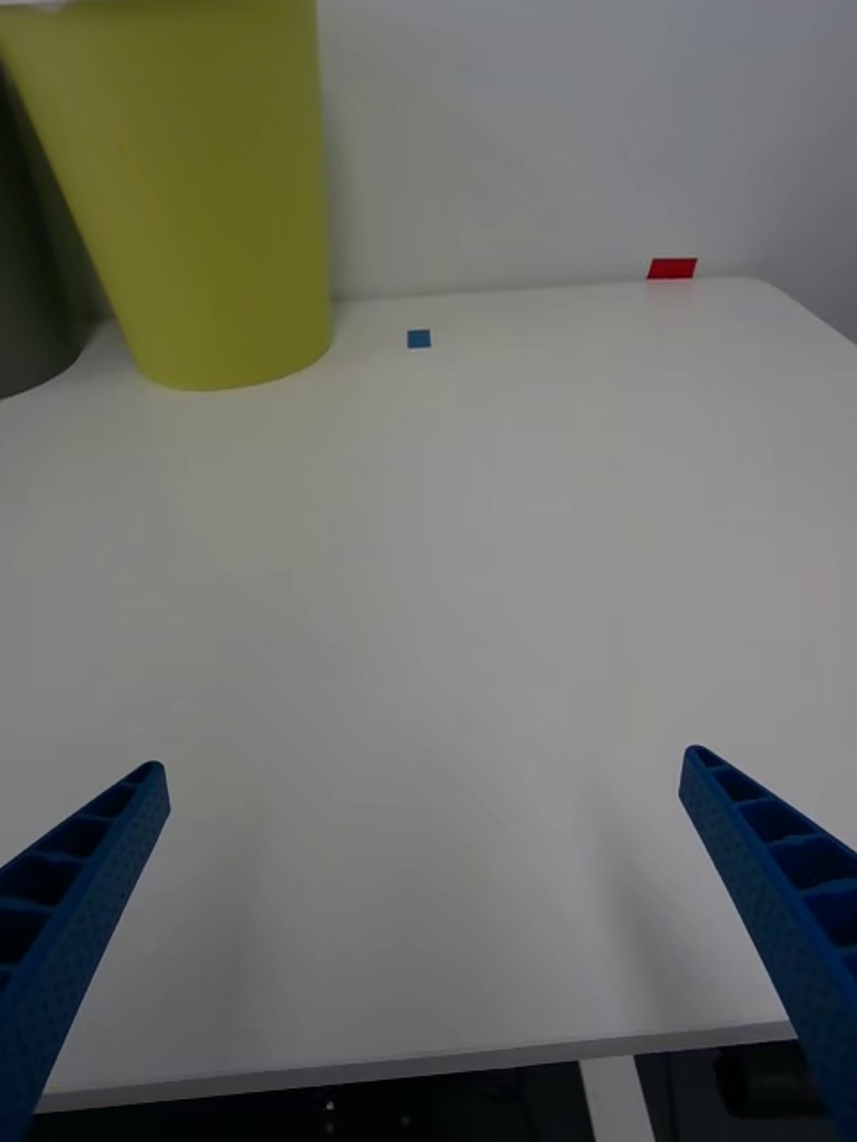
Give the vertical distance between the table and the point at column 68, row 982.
It's 103 mm up.
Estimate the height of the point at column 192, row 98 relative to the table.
It's 171 mm up.
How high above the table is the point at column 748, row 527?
Its height is 0 mm.
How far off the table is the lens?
It's 204 mm up.
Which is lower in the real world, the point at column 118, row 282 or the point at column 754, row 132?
The point at column 118, row 282 is lower.
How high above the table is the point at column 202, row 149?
Its height is 149 mm.
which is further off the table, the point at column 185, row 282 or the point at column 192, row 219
It's the point at column 192, row 219.
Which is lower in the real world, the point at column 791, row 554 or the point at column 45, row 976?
It's the point at column 791, row 554.
